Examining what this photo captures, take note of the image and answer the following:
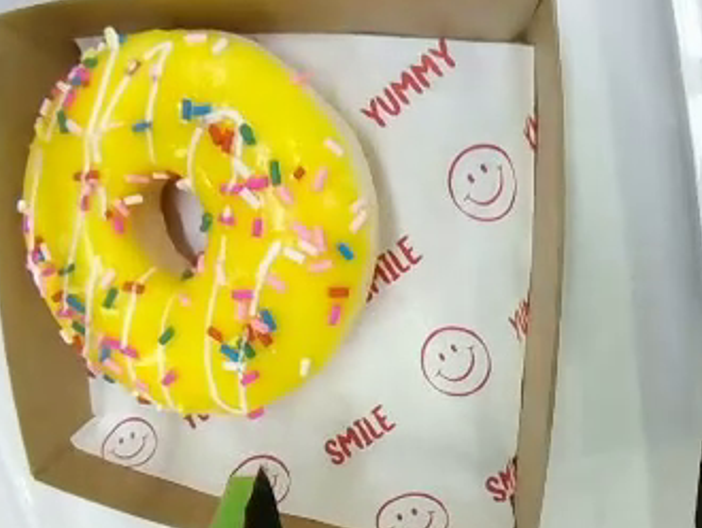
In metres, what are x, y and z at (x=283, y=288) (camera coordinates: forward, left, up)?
(0.163, 0.014, -0.005)

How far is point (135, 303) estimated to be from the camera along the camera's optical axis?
0.582 ft

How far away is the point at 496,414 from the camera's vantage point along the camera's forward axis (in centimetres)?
18.7

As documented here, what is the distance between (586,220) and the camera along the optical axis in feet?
0.552

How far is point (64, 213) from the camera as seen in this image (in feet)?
0.584

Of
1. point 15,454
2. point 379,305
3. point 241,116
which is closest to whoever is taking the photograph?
point 241,116

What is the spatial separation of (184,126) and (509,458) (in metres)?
0.112

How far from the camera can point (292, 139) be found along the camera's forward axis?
15.8 cm

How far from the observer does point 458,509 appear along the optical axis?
19.6cm

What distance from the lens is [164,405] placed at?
18.6 centimetres

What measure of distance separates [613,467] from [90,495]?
14.2 cm

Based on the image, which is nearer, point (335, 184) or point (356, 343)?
point (335, 184)

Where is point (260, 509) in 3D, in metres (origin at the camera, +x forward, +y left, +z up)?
(0.132, 0.017, -0.044)

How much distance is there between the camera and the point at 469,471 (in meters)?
0.193

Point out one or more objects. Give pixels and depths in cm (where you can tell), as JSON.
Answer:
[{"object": "yellow donut", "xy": [194, 218]}, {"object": "box", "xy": [537, 273], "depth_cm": 16.9}]

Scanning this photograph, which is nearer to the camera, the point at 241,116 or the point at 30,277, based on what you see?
the point at 241,116
